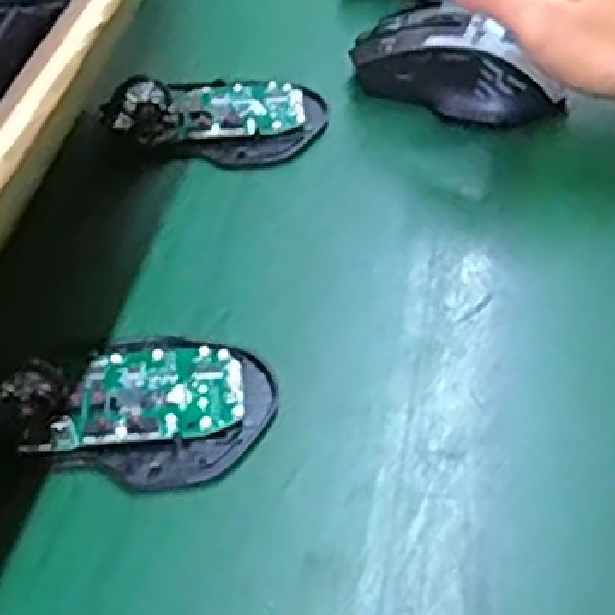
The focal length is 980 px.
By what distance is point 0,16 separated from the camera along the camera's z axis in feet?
1.525

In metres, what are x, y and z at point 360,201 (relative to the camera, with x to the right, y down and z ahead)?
(0.026, -0.053, 0.490)

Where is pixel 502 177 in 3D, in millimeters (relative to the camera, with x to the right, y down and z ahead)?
(99, -66, 501)

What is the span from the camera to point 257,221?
1.555 feet

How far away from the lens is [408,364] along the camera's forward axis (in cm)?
41.5

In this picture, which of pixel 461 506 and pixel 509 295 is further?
pixel 509 295

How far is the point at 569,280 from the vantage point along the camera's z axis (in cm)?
45.3

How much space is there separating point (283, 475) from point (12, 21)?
25.6 centimetres

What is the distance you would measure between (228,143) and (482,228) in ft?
0.453

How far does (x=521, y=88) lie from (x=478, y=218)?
3.30 inches

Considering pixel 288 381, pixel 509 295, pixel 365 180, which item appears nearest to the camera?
pixel 288 381

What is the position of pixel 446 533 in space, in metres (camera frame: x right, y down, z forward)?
(0.050, 0.082, 0.356)

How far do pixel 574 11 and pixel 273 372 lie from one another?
0.219 meters

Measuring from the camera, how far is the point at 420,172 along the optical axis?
50.7 cm

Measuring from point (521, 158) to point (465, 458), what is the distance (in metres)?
0.198

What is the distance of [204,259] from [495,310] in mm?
133

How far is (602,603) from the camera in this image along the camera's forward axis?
0.339m

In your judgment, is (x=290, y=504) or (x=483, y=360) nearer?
(x=290, y=504)

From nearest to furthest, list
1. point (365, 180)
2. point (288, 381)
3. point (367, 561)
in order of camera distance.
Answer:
point (367, 561)
point (288, 381)
point (365, 180)

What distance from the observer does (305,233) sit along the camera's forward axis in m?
0.470

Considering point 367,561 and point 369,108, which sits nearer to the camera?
point 367,561

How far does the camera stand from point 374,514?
363mm

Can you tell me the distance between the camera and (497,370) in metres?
0.411
